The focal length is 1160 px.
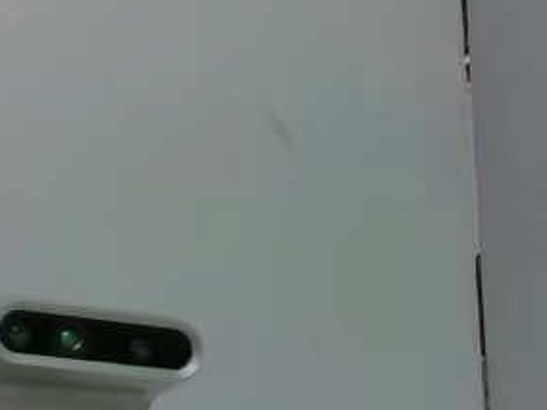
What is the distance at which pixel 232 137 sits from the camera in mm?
922

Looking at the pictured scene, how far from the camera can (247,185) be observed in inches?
36.42

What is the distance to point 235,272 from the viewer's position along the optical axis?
0.921 metres

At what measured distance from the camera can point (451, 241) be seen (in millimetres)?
979

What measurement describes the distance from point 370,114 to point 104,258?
0.248 meters

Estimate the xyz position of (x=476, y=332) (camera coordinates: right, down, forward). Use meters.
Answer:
(0.172, 0.108, 0.985)

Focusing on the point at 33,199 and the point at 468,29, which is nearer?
the point at 33,199

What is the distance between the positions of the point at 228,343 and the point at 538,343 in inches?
9.57

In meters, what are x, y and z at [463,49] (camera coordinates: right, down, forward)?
(0.158, -0.130, 0.985)

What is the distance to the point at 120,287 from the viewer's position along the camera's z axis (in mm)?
892

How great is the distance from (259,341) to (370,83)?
230mm

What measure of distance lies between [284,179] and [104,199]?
0.145 meters

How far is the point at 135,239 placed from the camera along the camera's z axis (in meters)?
0.896

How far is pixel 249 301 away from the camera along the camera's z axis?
3.032 feet

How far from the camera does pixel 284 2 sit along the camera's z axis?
93.7cm

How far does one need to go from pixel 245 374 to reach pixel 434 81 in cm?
28.9

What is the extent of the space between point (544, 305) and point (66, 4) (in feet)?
1.413

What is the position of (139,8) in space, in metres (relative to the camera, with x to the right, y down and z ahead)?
(-0.103, -0.150, 0.902)

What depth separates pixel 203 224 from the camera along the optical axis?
35.96 inches
